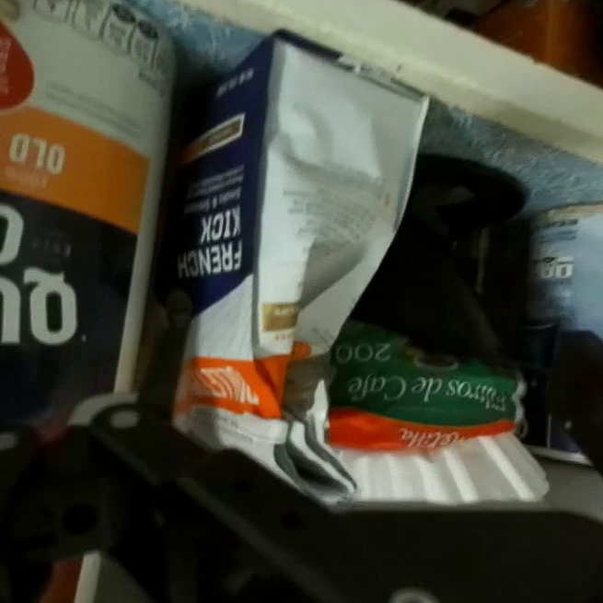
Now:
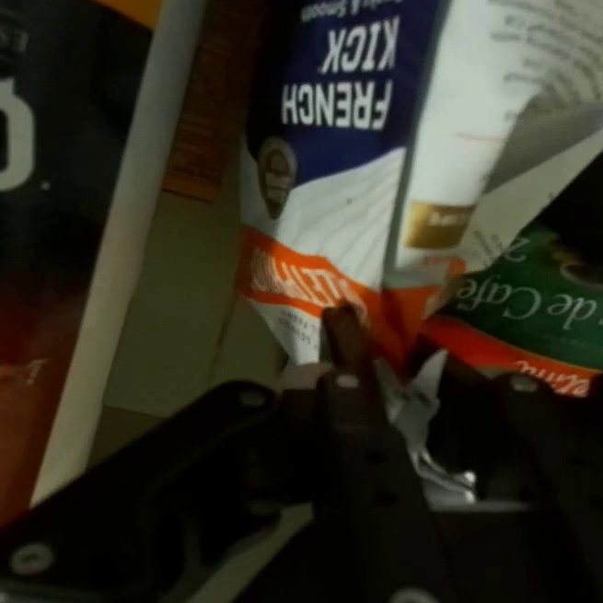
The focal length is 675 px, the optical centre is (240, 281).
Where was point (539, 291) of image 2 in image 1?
[404, 378]
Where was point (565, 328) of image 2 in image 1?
[425, 400]
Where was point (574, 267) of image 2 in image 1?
[422, 358]
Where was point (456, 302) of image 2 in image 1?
[349, 395]
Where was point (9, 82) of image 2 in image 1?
[61, 274]
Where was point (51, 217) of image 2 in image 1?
[87, 359]
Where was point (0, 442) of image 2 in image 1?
hidden
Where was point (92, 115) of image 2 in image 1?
[107, 290]
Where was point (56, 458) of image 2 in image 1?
hidden
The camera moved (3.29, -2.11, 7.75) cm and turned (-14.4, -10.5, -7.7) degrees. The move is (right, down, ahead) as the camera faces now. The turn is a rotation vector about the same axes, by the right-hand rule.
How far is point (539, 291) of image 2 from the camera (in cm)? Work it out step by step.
Match in image 1: (404, 378)
Lens distortion: small
With the camera's turn undone = (404, 378) rotated by (14.4, 10.5, 7.7) degrees = (537, 239)
Shift in y = 239 - 291 = -52 px
Pixels from centre = 239 - 281 = -42 px
Depth = (focal length · move down - pixels from centre · move ahead) / shift = (675 · (-2.11) - (-42) · 7.75) / (-52) = (-1424.25 - (-325.5)) / (-52) = -1098.75 / (-52) = 21.1 cm
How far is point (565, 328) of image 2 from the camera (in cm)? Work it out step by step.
Match in image 1: (425, 400)
Lens distortion: small
With the camera's turn undone = (425, 400) rotated by (14.4, 10.5, 7.7) degrees = (555, 265)
Shift in y = 265 - 328 = -63 px
Pixels from centre = 265 - 281 = -16 px
Depth = (focal length · move down - pixels from centre · move ahead) / shift = (675 · (-2.11) - (-16) · 7.75) / (-63) = (-1424.25 - (-124)) / (-63) = -1300.25 / (-63) = 20.6 cm
